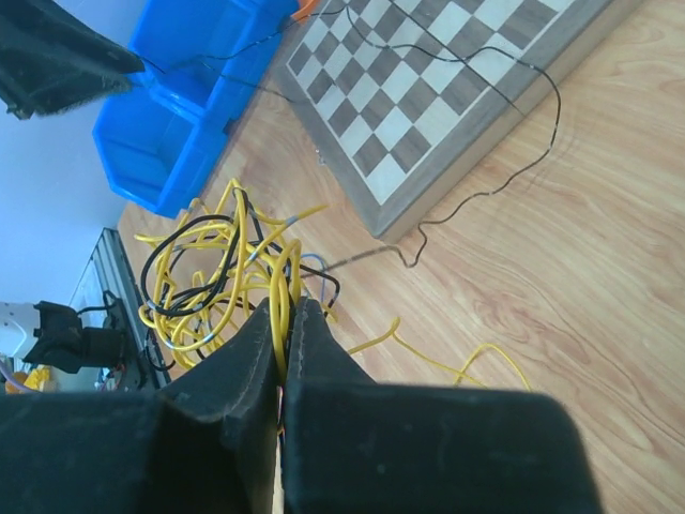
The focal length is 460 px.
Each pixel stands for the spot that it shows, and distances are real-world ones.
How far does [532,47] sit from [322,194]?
23.0 cm

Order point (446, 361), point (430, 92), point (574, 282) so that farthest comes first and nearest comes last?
point (430, 92), point (446, 361), point (574, 282)

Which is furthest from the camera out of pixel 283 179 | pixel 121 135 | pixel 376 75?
pixel 121 135

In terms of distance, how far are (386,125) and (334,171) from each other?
67 millimetres

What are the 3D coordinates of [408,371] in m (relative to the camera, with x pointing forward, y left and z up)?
(0.368, -0.051, -0.090)

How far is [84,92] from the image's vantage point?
36.8 cm

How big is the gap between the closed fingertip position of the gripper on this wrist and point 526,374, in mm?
220

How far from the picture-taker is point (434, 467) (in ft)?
0.103

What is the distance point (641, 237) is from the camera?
0.282m

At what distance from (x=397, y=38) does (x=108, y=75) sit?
0.826 feet

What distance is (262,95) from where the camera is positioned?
60.1 cm

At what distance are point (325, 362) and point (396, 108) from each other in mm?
345

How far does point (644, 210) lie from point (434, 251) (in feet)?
0.462

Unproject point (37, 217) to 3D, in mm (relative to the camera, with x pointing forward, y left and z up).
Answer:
(830, 585, 75)

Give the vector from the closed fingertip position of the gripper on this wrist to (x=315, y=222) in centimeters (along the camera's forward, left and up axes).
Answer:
(33.1, 1.0, 5.3)

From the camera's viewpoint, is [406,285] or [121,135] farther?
[121,135]

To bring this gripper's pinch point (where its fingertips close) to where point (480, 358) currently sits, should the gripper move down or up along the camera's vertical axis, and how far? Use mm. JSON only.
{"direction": "down", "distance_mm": 54}

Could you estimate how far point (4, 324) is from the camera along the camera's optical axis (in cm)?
56.9

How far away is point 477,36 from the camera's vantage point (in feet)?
1.172

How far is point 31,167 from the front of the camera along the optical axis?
30.53 inches

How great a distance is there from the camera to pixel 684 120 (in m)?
0.280

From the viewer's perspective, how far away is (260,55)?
22.86 inches

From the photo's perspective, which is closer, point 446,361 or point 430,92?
point 446,361

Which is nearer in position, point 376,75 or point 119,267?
point 376,75

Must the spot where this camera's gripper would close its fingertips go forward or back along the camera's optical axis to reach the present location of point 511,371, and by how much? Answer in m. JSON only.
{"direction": "forward", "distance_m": 0.168}

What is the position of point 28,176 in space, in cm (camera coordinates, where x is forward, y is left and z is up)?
(78.0, 57.0, 14.7)

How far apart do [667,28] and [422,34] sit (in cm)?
17.2
